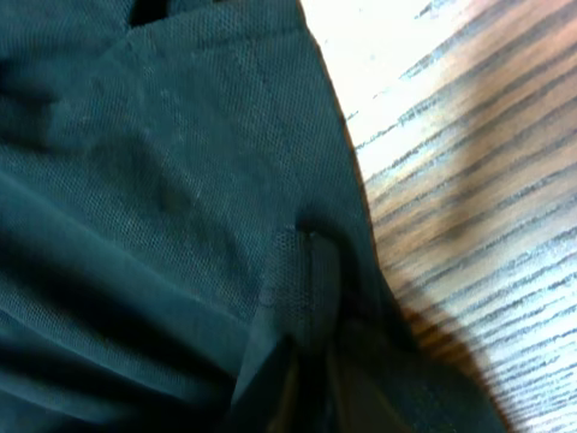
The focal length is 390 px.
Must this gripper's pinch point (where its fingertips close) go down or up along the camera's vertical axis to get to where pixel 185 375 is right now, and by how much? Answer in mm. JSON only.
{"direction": "down", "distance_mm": 22}

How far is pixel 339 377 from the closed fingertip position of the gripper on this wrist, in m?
0.025

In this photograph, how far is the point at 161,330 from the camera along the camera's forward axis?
0.464 ft

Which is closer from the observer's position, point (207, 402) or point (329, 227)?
point (329, 227)

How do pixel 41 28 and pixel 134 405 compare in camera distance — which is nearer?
pixel 41 28

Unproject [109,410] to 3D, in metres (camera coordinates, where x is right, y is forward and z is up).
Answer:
(-0.069, 0.154, -0.075)

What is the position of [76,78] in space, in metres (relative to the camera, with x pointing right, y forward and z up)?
(-0.062, 0.117, 0.040)

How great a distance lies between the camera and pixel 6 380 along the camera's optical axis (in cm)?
16.3

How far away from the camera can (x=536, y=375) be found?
0.342 feet

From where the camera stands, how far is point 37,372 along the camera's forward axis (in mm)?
162

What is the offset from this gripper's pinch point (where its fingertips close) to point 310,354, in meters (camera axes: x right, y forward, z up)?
(0.000, -0.006, 0.003)

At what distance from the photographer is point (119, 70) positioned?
0.112 m

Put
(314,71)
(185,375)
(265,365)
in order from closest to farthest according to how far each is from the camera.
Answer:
(265,365) → (314,71) → (185,375)

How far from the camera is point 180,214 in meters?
0.119

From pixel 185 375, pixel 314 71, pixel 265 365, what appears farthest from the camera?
pixel 185 375

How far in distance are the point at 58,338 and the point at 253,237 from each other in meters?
0.081

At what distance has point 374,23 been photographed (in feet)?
0.300

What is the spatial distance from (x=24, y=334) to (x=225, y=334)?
9.1cm

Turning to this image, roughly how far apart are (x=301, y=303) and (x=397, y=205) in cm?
3.7

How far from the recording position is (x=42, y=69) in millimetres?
118

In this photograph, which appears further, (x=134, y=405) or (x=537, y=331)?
(x=134, y=405)

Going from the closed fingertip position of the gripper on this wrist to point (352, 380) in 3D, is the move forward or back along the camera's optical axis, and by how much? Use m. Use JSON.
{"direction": "back", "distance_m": 0.027}

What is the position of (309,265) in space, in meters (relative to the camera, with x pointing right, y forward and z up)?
(0.005, 0.097, -0.012)

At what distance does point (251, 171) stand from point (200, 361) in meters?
0.074

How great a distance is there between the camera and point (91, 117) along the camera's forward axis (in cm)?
11.8

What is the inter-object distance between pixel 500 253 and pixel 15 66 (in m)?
0.147

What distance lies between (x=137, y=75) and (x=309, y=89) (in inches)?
1.93
